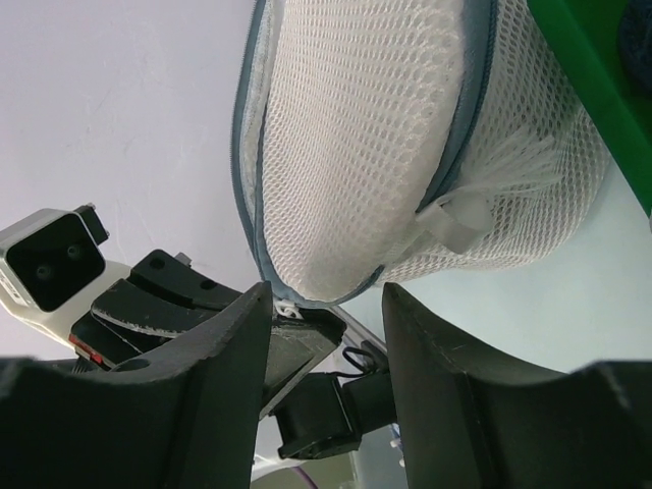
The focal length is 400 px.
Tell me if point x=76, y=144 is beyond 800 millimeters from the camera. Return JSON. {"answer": false}
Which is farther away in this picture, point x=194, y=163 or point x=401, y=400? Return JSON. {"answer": "point x=194, y=163"}
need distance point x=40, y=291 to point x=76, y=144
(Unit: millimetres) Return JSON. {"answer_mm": 504}
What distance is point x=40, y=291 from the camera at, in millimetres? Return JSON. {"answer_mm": 198}
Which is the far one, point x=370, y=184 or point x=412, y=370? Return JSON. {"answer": "point x=370, y=184"}
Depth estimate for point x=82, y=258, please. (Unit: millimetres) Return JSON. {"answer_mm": 214}
